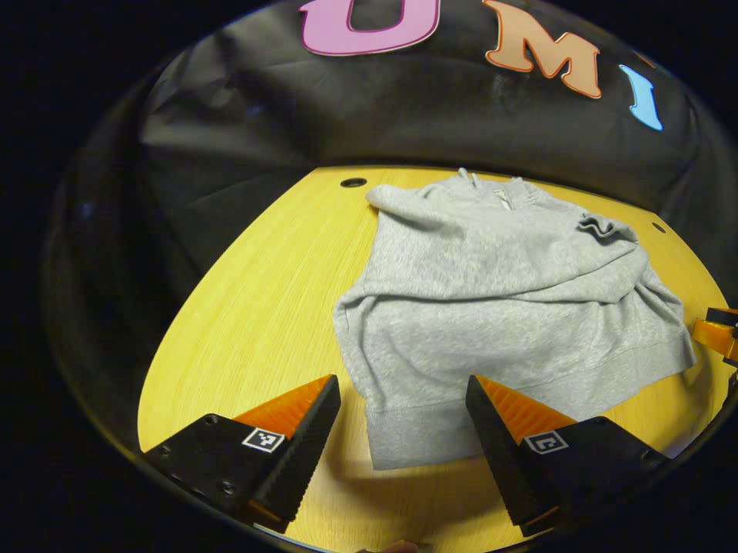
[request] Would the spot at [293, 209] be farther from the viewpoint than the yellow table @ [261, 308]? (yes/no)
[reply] Yes
